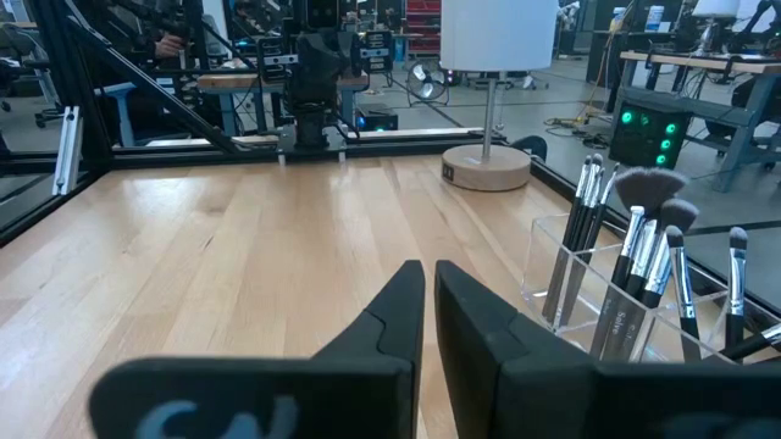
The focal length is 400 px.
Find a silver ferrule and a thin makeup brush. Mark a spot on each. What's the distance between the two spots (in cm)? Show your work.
Silver ferrule: pixel (736, 254), depth ≈ 24.5 cm
Thin makeup brush: pixel (679, 212), depth ≈ 27.6 cm
Difference across the image ≈ 2.9 cm
Depth difference = 27.6 - 24.5 = 3.1 cm
Total distance = √(difference across the image² + depth difference²) = √(2.9² + 3.1²) = 4.2 cm
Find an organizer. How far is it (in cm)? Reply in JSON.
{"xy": [568, 316], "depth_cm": 30.0}
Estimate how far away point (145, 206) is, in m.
0.54
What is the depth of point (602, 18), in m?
4.20
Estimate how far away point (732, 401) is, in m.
0.04
